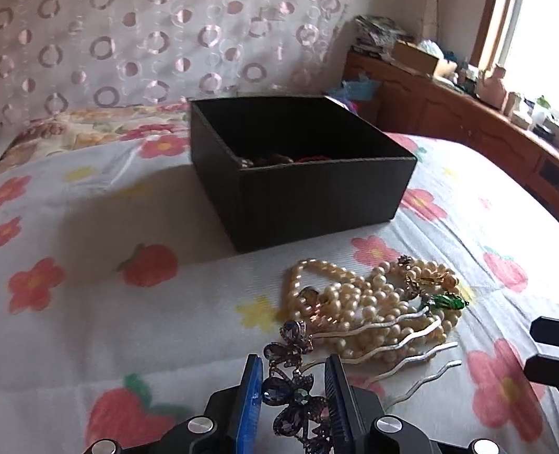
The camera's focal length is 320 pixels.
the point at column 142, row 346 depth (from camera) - 5.3 inches
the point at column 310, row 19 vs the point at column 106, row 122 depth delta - 29.4 inches
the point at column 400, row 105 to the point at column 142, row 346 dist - 75.3 inches
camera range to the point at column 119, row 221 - 8.0 inches
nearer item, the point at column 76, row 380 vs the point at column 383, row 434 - the point at column 383, row 434
